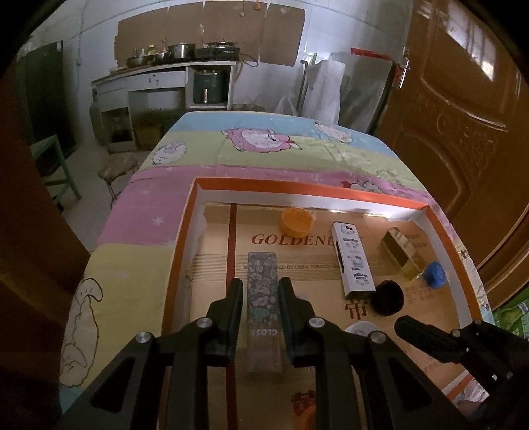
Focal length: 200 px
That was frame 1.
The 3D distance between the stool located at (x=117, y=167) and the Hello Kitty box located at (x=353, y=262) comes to 115.9 cm.
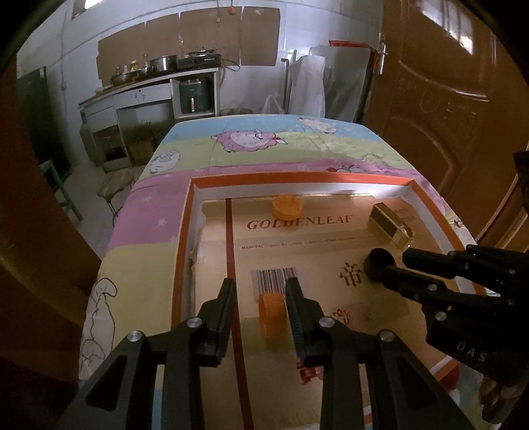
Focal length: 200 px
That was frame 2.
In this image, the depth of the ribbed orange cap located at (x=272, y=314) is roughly 11.6 cm.
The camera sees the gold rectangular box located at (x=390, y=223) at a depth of 18.5 cm.
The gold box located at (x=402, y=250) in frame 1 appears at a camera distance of 16.8 cm.
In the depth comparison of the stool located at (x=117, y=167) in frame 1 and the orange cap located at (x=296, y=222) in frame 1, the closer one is the orange cap.
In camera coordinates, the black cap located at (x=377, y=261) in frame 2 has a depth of 15.9 cm.
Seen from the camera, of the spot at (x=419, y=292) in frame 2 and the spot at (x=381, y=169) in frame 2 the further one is the spot at (x=381, y=169) in frame 2.
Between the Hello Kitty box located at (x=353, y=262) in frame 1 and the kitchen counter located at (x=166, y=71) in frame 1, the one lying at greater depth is the kitchen counter.
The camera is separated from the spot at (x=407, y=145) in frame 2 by 61.8 cm.
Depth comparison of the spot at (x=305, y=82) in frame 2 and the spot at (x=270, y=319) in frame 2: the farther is the spot at (x=305, y=82) in frame 2.
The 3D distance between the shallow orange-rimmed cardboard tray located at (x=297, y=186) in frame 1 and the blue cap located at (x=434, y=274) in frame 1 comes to 17.7 cm.
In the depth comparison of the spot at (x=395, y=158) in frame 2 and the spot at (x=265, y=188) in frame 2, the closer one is the spot at (x=265, y=188) in frame 2.
